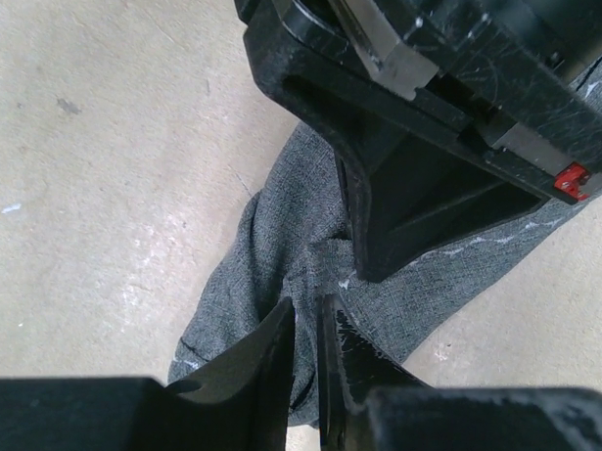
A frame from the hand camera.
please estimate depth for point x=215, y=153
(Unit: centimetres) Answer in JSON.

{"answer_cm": 19.3}

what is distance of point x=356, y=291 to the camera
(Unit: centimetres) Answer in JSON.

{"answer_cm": 17.8}

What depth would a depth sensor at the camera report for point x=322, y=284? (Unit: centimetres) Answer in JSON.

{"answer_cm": 17.5}

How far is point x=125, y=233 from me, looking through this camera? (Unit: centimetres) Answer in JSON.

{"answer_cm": 19.8}

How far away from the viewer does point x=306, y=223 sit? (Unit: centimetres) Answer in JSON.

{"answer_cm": 17.8}

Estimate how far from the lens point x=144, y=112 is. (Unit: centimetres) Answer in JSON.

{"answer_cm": 19.3}

